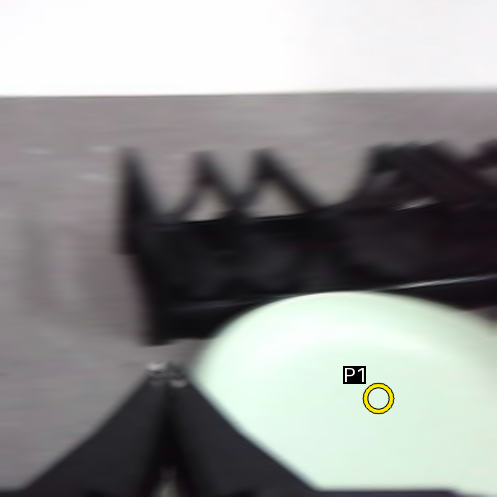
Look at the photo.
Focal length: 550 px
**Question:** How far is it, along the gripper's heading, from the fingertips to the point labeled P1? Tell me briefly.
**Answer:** Estimated 6 inches.

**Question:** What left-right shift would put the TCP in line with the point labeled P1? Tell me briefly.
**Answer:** 5 inches right, approximately.

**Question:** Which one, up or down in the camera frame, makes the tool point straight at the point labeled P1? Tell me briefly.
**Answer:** I'd say down.

